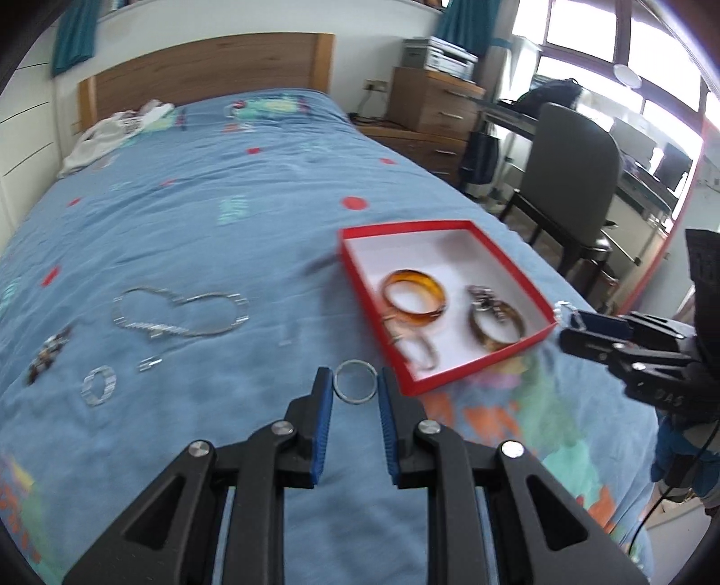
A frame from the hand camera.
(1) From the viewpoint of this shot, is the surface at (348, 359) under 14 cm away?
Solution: no
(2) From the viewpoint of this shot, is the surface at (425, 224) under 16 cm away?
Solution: no
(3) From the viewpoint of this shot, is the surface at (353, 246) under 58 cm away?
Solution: yes
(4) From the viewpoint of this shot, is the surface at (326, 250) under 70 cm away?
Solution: yes
